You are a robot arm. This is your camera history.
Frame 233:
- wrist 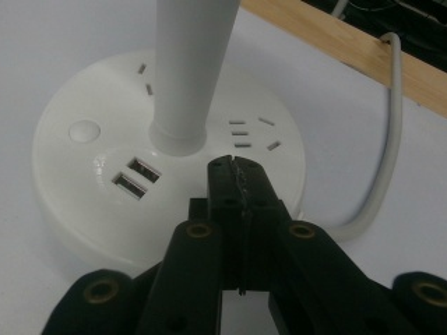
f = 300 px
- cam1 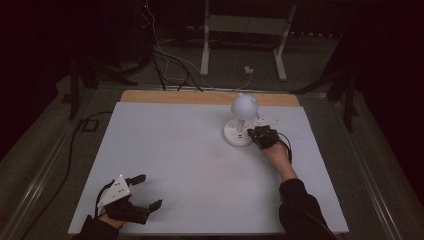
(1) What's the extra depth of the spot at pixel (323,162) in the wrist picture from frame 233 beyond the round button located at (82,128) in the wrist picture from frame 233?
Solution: 0.059 m
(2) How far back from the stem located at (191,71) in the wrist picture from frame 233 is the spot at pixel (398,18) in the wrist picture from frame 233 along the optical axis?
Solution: 1.470 m
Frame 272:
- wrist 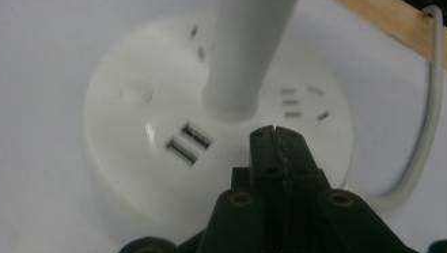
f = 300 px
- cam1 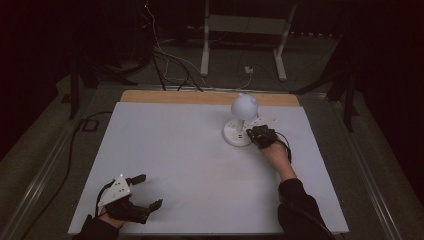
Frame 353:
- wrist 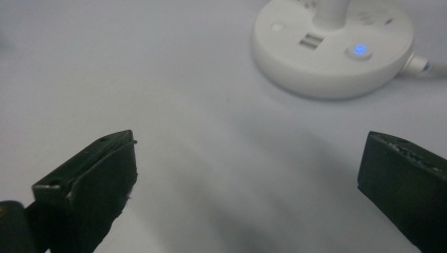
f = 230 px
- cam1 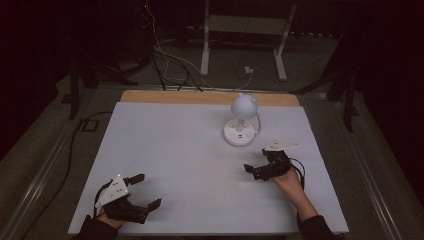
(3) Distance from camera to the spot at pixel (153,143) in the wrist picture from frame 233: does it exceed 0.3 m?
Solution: no
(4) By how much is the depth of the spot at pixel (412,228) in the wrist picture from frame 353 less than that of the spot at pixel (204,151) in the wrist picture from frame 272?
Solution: 0.045 m
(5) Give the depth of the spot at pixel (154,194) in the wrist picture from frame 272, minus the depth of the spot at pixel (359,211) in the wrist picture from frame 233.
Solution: -0.063 m
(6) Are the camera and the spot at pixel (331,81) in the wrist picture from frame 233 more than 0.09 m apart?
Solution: yes
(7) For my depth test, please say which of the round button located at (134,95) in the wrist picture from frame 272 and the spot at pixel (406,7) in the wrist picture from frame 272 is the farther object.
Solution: the spot at pixel (406,7) in the wrist picture from frame 272
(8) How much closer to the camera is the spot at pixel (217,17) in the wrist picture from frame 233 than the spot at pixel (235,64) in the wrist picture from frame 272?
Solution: 0.025 m
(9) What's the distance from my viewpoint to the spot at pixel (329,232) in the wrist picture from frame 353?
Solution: 0.124 m
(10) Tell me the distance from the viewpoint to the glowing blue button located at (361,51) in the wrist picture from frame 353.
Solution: 0.154 m
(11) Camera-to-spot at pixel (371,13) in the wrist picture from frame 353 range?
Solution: 0.177 m
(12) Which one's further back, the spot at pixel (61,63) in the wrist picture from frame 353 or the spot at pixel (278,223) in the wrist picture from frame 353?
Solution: the spot at pixel (61,63) in the wrist picture from frame 353
